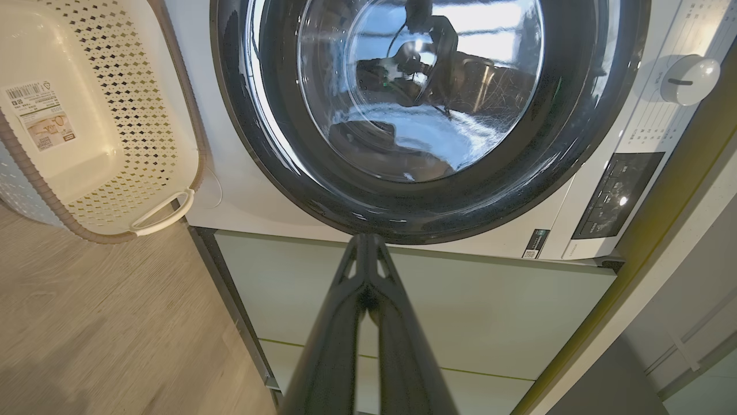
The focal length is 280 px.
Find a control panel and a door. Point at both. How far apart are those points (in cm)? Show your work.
Control panel: at (616, 196), depth ≈ 39.6 cm
Door: at (242, 115), depth ≈ 37.2 cm
Difference in the image plane ≈ 54.1 cm
Depth difference = 39.6 − 37.2 = 2.4 cm
Straight-line distance = √(difference in the image plane² + depth difference²) = √(54.1² + 2.4²) = 54.2 cm
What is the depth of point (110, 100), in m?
0.407
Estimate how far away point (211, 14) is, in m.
0.327
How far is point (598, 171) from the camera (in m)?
0.377
